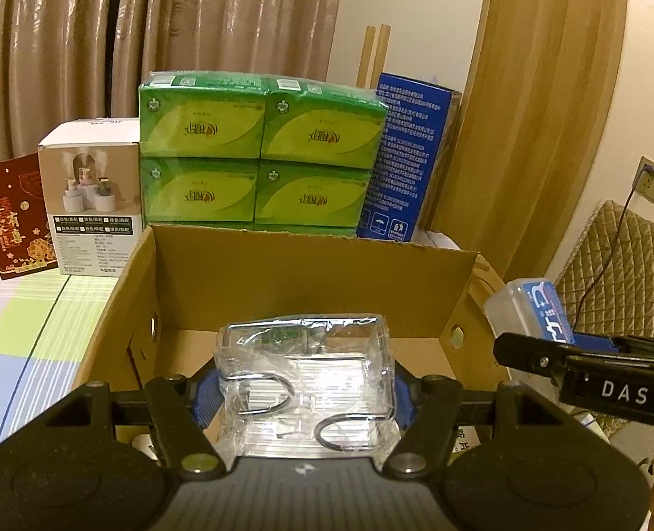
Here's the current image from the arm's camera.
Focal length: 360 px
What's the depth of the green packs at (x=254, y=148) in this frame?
366 mm or so.

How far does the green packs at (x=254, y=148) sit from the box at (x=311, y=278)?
Close to 154 mm.

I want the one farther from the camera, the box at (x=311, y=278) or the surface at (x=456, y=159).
the surface at (x=456, y=159)

